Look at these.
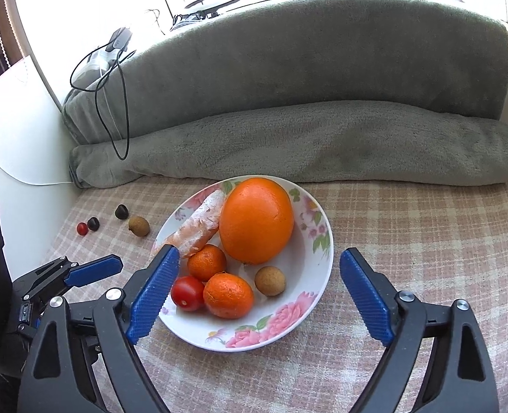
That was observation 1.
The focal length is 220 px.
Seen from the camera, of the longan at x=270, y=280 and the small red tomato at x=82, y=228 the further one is the small red tomato.
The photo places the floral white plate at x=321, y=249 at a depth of 0.174 m.
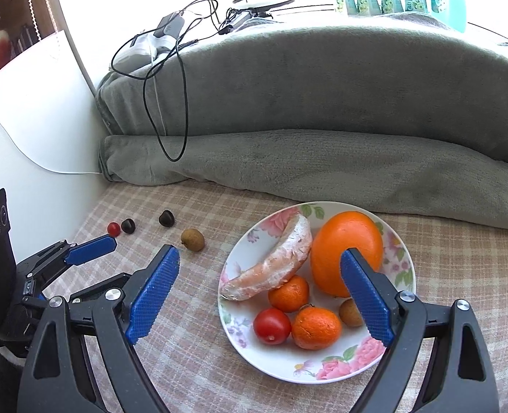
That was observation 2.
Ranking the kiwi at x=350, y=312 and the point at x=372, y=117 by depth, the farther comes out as the point at x=372, y=117.
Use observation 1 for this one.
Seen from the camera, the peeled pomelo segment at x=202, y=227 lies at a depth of 0.196 m.
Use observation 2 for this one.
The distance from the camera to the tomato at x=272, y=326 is 0.159 m.
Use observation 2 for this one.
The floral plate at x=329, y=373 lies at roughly 0.129 m from the camera.
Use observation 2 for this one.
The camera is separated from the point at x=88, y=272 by 0.291 m.
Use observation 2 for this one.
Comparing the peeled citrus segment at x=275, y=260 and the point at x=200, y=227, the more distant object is the point at x=200, y=227.
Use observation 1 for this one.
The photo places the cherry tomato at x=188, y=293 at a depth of 0.171 m.
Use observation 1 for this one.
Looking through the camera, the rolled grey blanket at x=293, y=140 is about 0.244 m away.
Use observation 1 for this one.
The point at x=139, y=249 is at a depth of 0.273 m.
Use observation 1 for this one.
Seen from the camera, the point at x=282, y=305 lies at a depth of 0.163 m.
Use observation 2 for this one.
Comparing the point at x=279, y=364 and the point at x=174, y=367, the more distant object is the point at x=174, y=367.
